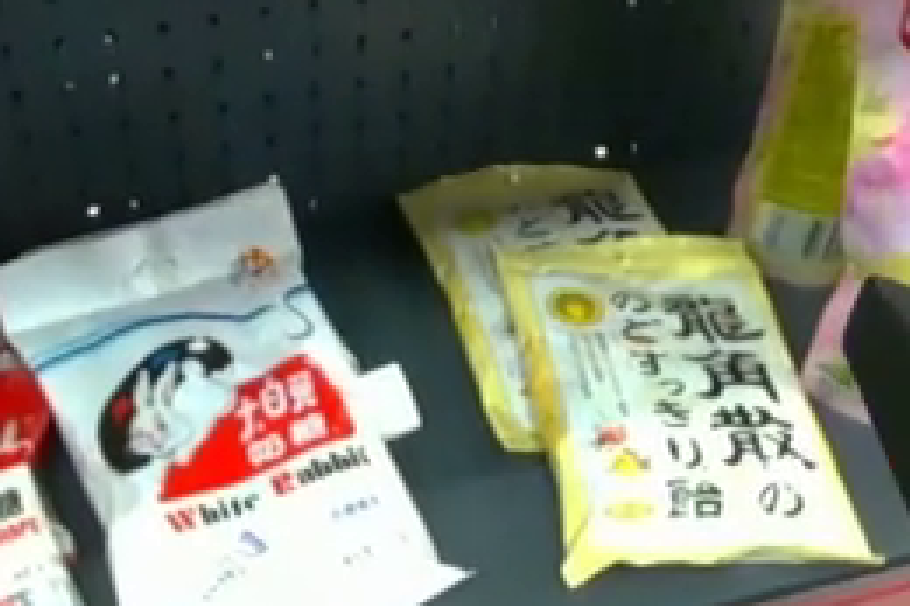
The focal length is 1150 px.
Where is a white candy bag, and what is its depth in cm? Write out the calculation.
Pixel: (176, 341)
Opposite edges: (93, 496), (355, 371)
Apparent size = sqrt((355 - 93)**2 + (496 - 371)**2) = 290 px
Actual size ~ 12.4 cm
Depth = focal length * actual size / apparent size = 1150 * 12.4 / 290 = 49.2 cm
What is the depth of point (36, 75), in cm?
55.0
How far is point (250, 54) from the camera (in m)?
0.574
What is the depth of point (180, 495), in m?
0.464
